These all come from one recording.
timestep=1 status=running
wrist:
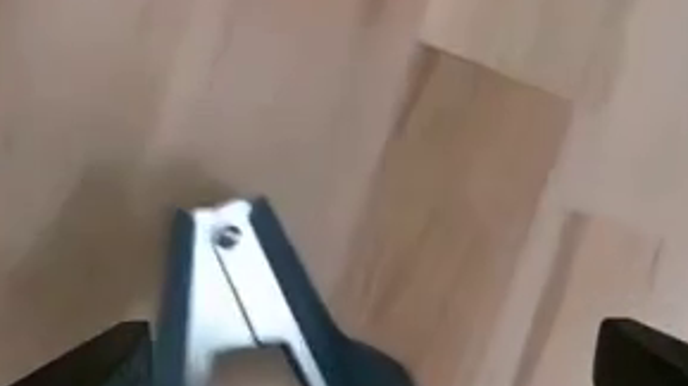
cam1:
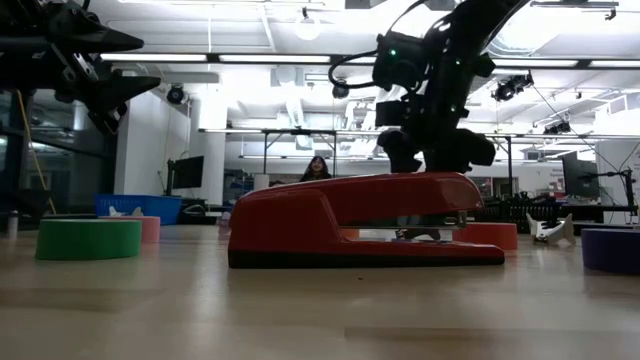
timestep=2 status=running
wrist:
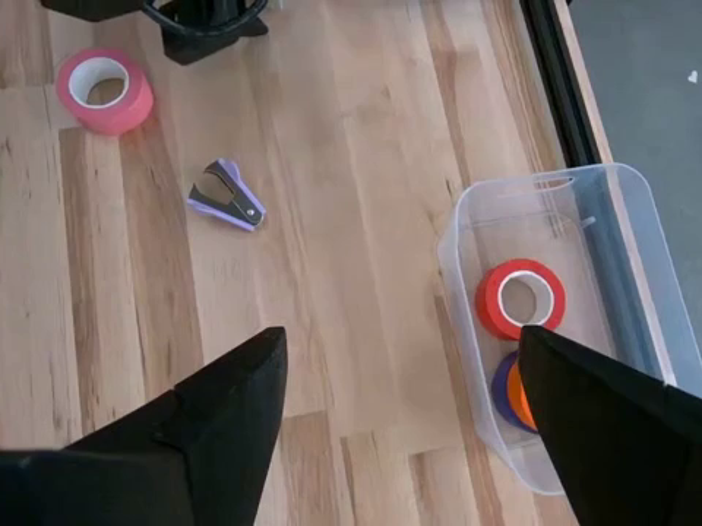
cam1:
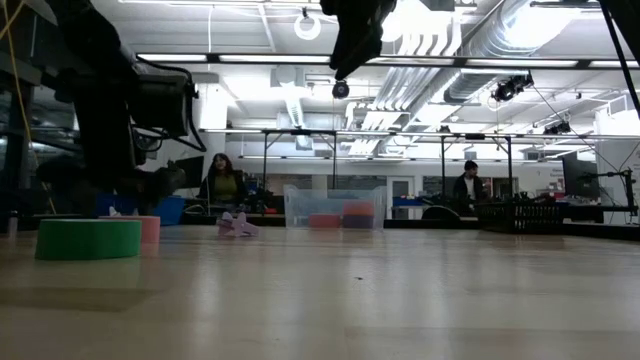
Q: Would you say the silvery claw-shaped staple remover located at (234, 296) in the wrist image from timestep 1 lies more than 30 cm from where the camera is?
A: No.
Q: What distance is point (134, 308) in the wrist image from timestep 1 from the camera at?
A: 14.7 cm.
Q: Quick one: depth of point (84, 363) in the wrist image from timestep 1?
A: 8.7 cm.
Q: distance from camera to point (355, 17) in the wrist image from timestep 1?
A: 15.8 cm.
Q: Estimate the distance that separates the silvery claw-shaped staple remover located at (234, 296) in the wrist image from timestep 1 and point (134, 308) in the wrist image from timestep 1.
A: 2.3 cm.
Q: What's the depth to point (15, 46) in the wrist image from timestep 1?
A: 14.1 cm.
